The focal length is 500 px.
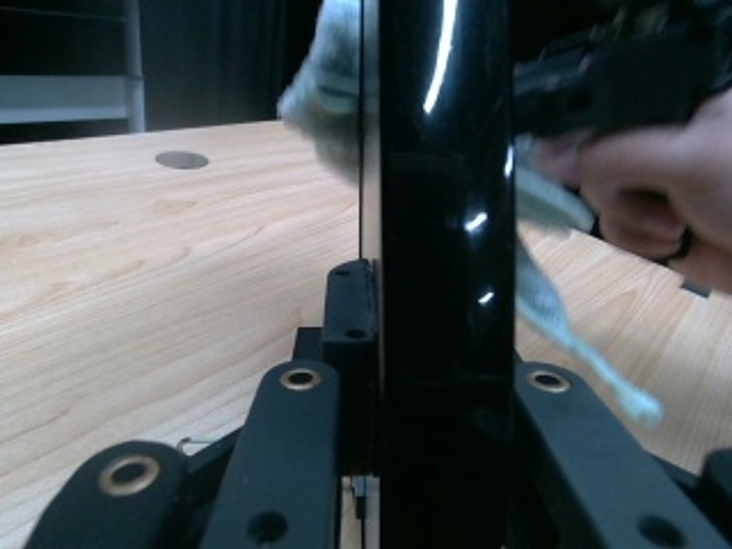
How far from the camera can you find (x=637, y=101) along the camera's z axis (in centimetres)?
18.7

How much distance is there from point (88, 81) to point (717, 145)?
6.239 feet

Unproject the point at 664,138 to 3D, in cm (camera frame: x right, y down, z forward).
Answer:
(11.3, -5.2, 19.3)

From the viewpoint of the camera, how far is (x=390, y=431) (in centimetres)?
6.3

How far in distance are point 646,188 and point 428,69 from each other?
0.637ft

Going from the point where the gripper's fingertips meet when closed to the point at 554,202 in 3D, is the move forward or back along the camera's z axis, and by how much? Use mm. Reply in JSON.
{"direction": "forward", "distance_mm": 103}

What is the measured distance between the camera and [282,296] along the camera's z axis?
0.310 metres

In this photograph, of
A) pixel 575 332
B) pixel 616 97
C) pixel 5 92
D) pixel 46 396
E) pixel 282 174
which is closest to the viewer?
pixel 616 97

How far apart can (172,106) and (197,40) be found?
0.958ft

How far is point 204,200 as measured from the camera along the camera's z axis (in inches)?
15.97

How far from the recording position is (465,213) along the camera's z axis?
62mm

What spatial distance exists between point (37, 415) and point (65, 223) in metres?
0.177

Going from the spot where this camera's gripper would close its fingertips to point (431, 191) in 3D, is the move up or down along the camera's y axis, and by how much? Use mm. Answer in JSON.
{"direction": "up", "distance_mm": 18}

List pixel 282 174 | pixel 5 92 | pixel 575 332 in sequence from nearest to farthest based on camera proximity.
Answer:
pixel 575 332
pixel 282 174
pixel 5 92

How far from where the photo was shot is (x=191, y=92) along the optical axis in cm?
210.1

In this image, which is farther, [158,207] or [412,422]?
[158,207]

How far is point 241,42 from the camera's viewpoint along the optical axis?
217.5cm

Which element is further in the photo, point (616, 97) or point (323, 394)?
point (616, 97)

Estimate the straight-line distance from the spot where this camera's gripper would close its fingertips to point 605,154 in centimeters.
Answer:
13.4

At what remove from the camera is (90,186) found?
15.25 inches

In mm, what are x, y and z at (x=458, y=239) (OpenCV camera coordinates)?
(11, -4, 62)

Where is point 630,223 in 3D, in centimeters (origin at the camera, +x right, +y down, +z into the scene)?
(11.9, -2.3, 22.8)

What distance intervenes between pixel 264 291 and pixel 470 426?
257 millimetres

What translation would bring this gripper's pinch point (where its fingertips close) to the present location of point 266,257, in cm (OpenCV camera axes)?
(-7.5, -2.0, 23.2)

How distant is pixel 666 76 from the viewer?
18.4cm

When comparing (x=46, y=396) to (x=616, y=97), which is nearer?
(x=616, y=97)

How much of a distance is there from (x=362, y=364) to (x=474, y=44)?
0.168ft
